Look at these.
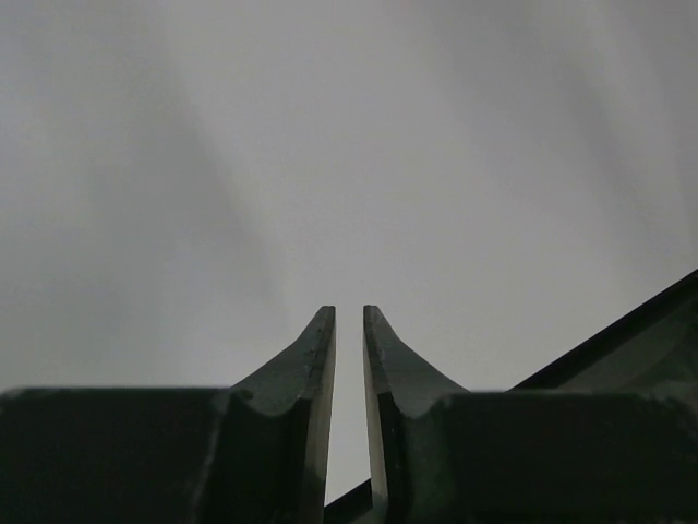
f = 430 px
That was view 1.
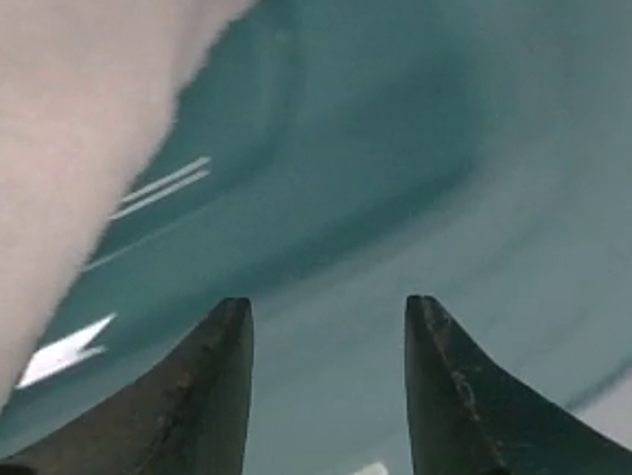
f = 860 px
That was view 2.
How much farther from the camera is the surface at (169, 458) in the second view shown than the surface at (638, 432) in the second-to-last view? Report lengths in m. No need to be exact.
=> 0.05
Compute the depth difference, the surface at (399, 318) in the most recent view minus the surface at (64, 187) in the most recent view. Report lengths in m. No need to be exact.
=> 0.04
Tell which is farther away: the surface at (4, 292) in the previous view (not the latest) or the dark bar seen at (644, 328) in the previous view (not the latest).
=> dark bar seen at (644, 328) in the previous view (not the latest)
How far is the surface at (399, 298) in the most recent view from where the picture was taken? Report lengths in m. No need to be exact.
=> 0.29
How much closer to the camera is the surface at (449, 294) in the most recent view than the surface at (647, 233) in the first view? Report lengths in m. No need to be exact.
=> 0.09
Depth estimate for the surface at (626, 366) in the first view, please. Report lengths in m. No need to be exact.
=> 0.38
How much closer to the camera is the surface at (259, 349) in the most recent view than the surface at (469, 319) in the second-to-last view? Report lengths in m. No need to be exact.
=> 0.04
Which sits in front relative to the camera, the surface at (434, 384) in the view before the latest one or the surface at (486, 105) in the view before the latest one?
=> surface at (434, 384) in the view before the latest one
